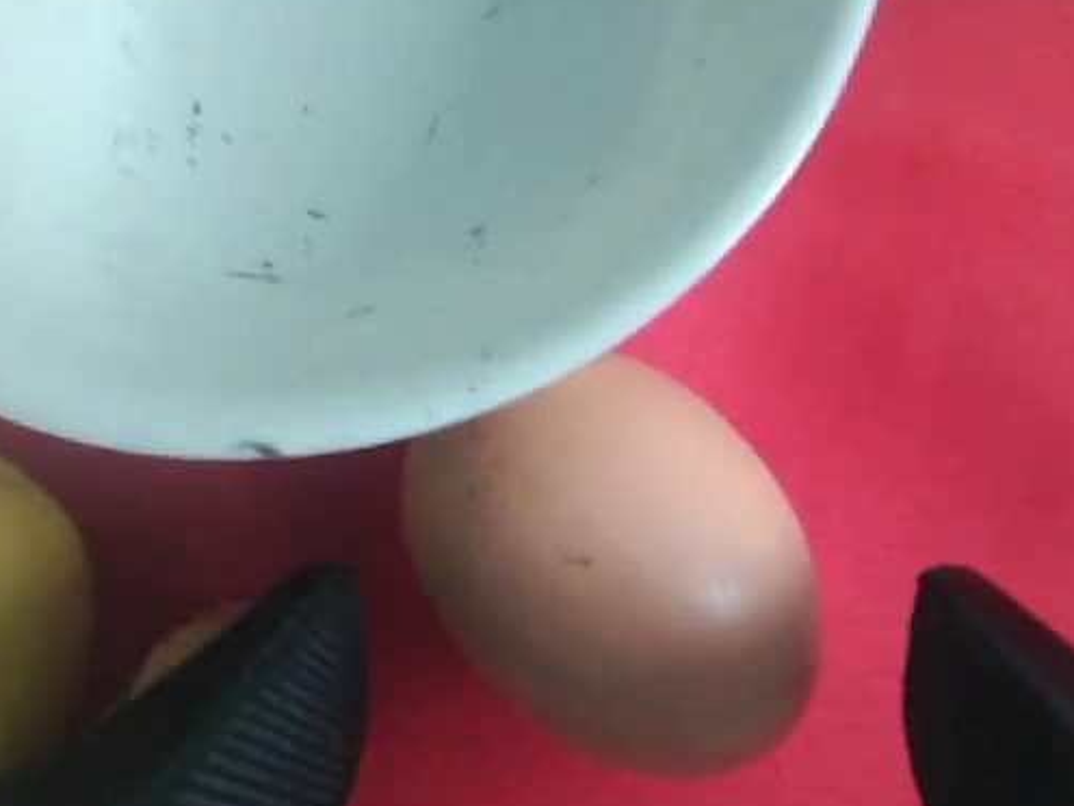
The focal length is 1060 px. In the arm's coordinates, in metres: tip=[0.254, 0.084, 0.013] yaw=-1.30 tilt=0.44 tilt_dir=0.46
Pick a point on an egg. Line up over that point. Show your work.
Egg: at (609, 551)
Where the gripper would land: (646, 645)
Offset right in the picture ≈ -0.003 m
Offset up in the picture ≈ 0.011 m
Picture right, in the arm's axes = (cos(yaw), sin(yaw)) = (cos(-1.30), sin(-1.30)) = (0.267, -0.964)
Picture up, in the arm's axes = (-sin(yaw), cos(yaw)) = (0.964, 0.267)
Move = offset right × picture right + offset up × picture up = -0.003 × (0.267, -0.964) + 0.011 × (0.964, 0.267) = (0.010, 0.006) m
New position = tip + move = (0.254, 0.084) + (0.010, 0.006) = (0.264, 0.090) m
Distance to move = √(0.010² + 0.006²) = 0.012 m
Already lined up (within 0.02 m)? 0.012 < 0.02, so yes
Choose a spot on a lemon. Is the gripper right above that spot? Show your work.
Lemon: at (18, 581)
Where the gripper would land: (646, 645)
Offset right in the picture ≈ -0.069 m
Offset up in the picture ≈ 0.007 m
Picture right, in the arm's axes = (cos(yaw), sin(yaw)) = (cos(-1.30), sin(-1.30)) = (0.267, -0.964)
Picture up, in the arm's axes = (-sin(yaw), cos(yaw)) = (0.964, 0.267)
Move = offset right × picture right + offset up × picture up = -0.069 × (0.267, -0.964) + 0.007 × (0.964, 0.267) = (-0.012, 0.068) m
New position = tip + move = (0.254, 0.084) + (-0.012, 0.068) = (0.242, 0.152) m
Distance to move = √((-0.012)² + 0.068²) = 0.069 m
Lined up (within 0.02 m)? 0.069 ≥ 0.02, so no
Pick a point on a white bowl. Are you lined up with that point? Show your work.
White bowl: at (325, 154)
Where the gripper would land: (646, 645)
Offset right in the picture ≈ -0.048 m
Offset up in the picture ≈ 0.063 m
Picture right, in the arm's axes = (cos(yaw), sin(yaw)) = (cos(-1.30), sin(-1.30)) = (0.267, -0.964)
Picture up, in the arm's axes = (-sin(yaw), cos(yaw)) = (0.964, 0.267)
Move = offset right × picture right + offset up × picture up = -0.048 × (0.267, -0.964) + 0.063 × (0.964, 0.267) = (0.048, 0.063) m
New position = tip + move = (0.254, 0.084) + (0.048, 0.063) = (0.302, 0.147) m
Distance to move = √(0.048² + 0.063²) = 0.079 m
Lined up (within 0.02 m)? 0.079 ≥ 0.02, so no
